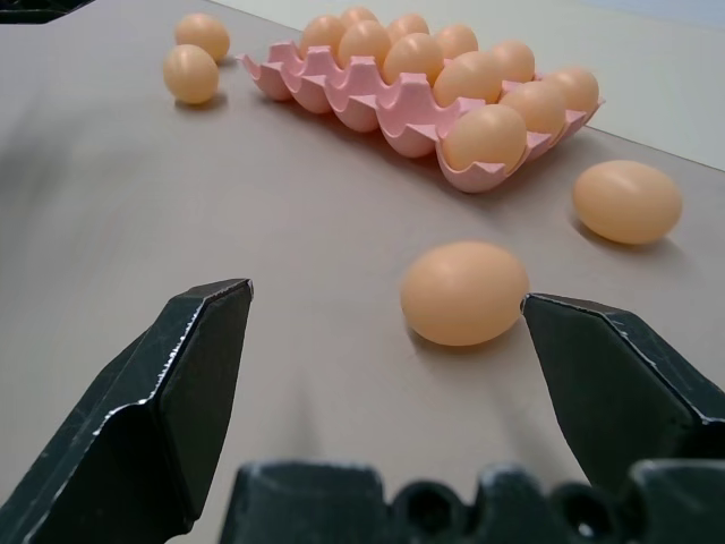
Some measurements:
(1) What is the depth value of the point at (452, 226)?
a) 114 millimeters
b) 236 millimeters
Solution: b) 236 millimeters
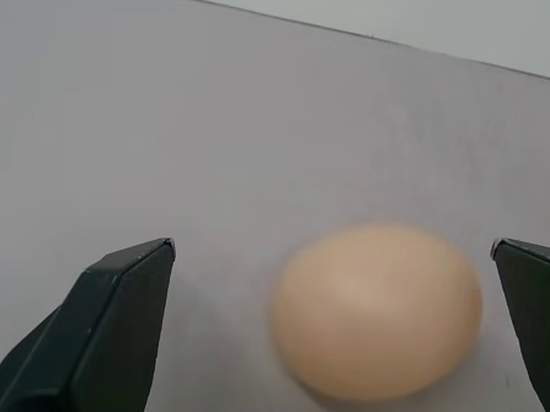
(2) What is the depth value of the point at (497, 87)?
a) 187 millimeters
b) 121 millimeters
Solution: a) 187 millimeters
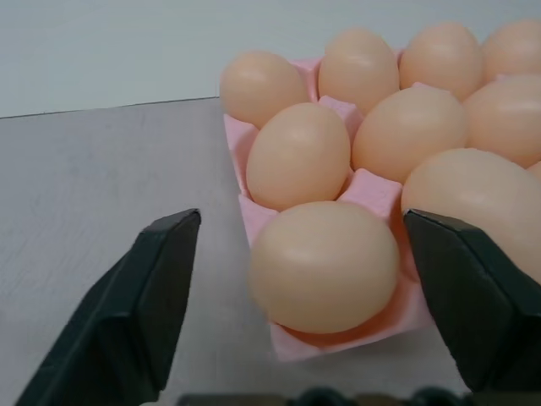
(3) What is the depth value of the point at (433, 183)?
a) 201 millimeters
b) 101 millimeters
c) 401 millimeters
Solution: b) 101 millimeters
